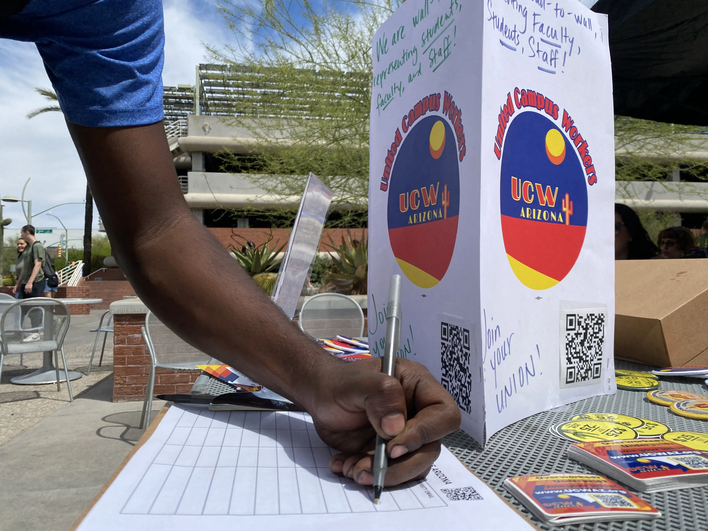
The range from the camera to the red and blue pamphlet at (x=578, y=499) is 40 cm.
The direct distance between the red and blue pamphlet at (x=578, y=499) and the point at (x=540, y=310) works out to 20 cm.
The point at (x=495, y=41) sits 54 cm from the camera.
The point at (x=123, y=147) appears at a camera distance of 50 cm.
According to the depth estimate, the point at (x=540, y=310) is 57 cm from the camera.
